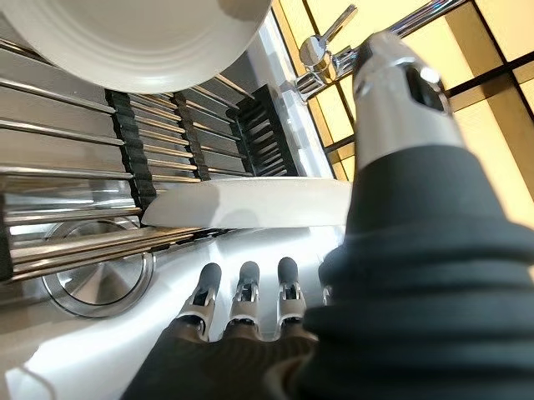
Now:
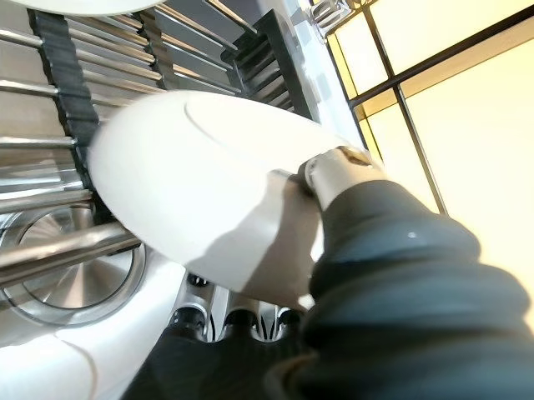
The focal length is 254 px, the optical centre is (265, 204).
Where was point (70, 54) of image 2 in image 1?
[131, 118]
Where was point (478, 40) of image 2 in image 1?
hidden
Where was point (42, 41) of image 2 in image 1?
[115, 110]
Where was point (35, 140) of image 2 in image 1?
[108, 174]
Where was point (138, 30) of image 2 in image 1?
[170, 98]
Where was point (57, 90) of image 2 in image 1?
[123, 142]
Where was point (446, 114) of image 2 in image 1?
hidden
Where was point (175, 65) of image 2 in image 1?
[194, 122]
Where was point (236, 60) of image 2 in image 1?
[238, 116]
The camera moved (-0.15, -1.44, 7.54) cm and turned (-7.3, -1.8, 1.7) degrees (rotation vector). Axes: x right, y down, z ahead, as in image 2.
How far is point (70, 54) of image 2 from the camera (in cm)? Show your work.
In image 1: (131, 118)
Lens distortion: small
Without the rotation = (131, 118) rotated by (7.3, 1.8, -1.7) degrees = (131, 86)
Disparity in x = 131 - 70 = 61 px
Pixels from centre = 131 - 265 = -134 px
Depth = (focal length * move right - pixels from centre * move ahead) / disparity = (254 * (-0.15) - (-134) * 7.54) / 61 = (-38.1 - (-1010.36)) / 61 = 972.26 / 61 = 15.9 cm
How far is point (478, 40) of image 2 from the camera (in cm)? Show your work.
In image 1: hidden, so can't triangulate
Depth: about 30.7 cm
